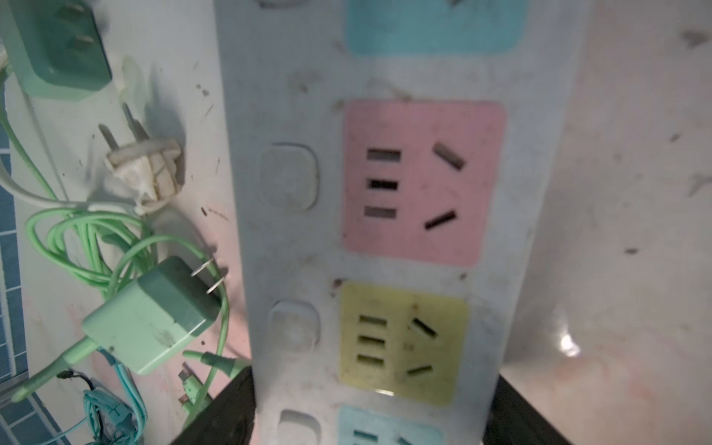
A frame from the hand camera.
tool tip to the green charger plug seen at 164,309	11.3 cm
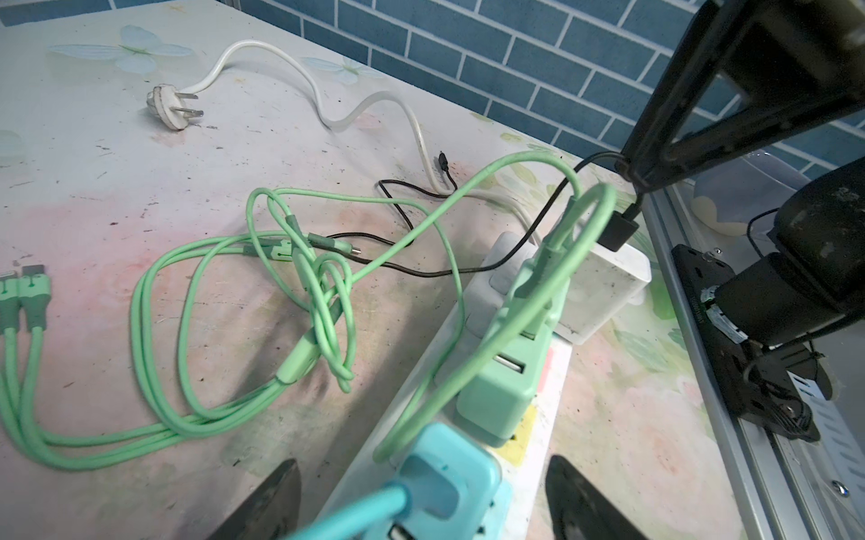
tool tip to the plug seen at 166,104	33.1 cm
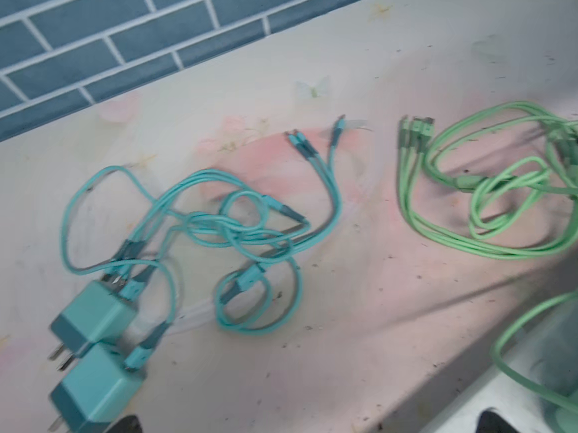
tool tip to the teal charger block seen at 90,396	20.8 cm
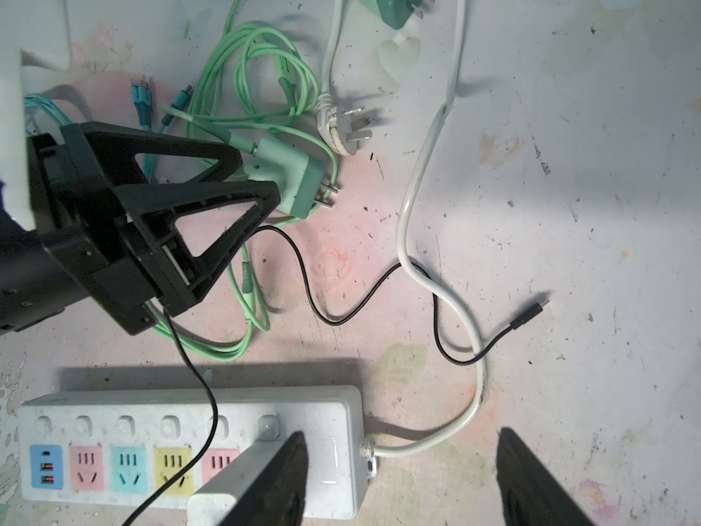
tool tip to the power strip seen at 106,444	29.2 cm
